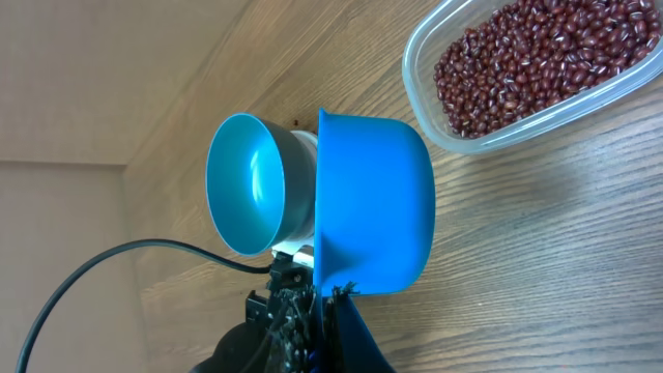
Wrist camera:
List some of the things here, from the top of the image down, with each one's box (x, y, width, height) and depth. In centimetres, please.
1. clear plastic container: [402, 0, 261, 154], 26.0 cm
2. teal bowl: [206, 113, 109, 143], 46.8 cm

